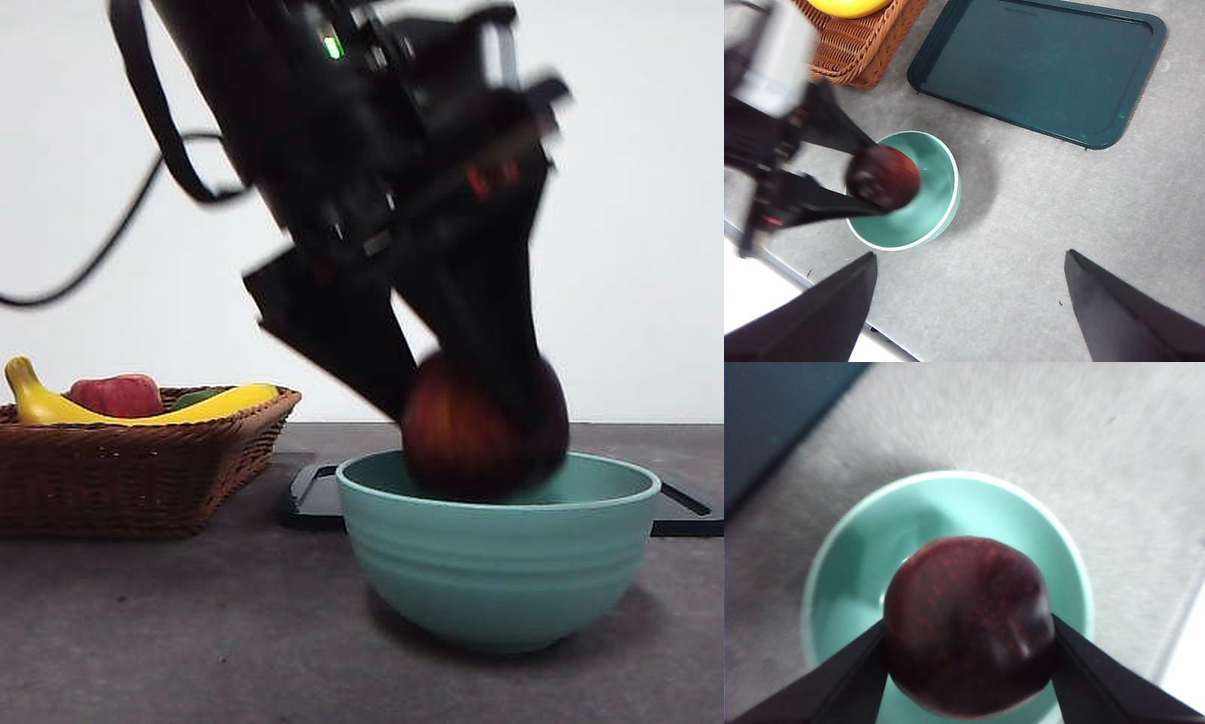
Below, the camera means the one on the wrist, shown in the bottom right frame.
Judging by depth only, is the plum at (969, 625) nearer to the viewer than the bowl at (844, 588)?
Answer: yes
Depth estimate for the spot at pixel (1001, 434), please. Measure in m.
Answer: about 0.225 metres
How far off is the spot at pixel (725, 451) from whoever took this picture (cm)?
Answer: about 18.9 centimetres
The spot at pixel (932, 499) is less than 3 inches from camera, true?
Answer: no
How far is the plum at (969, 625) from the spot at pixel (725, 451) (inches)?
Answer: about 7.1 inches
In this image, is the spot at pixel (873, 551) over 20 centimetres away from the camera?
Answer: no
